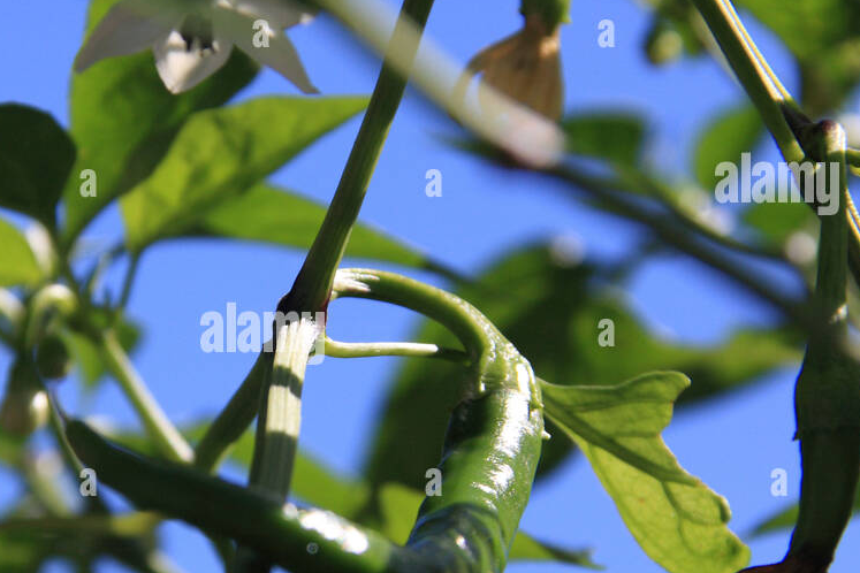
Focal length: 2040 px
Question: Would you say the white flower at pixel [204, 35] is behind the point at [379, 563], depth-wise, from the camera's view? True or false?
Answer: true

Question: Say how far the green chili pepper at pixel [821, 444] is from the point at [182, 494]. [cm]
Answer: About 7.8 centimetres, straight-line.

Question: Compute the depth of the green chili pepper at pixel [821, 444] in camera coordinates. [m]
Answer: Roughly 0.215 metres from the viewpoint.

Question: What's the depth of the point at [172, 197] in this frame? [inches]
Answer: The depth is 12.1 inches.

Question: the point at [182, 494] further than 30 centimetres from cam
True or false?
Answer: false

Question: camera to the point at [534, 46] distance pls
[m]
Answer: I'd say 0.280 metres.

